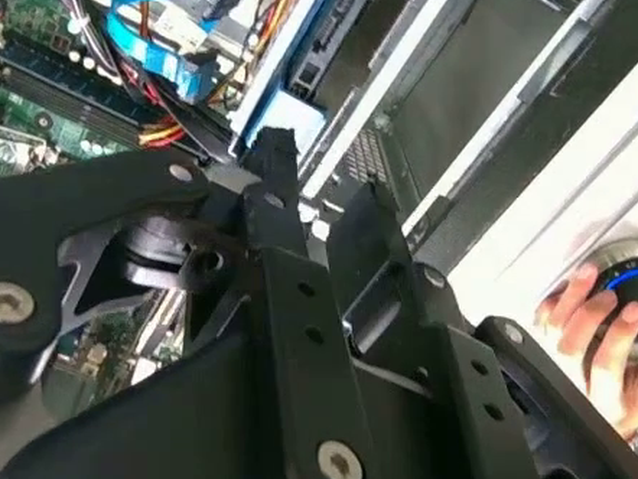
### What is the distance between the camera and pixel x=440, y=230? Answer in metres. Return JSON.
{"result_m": 0.226}

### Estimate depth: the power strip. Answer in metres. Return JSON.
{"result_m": null}

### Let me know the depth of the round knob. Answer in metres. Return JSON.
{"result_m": 0.425}

